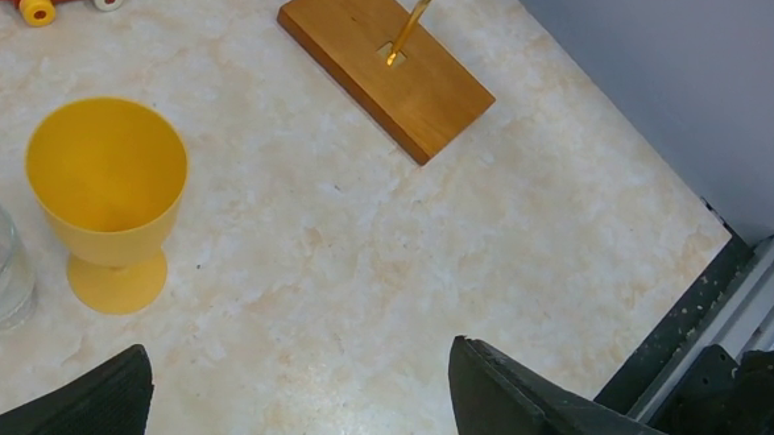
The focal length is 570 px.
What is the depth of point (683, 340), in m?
0.59
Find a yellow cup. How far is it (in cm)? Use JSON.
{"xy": [106, 152], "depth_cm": 35.2}
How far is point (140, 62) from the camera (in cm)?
52.1
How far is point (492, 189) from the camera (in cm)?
58.2
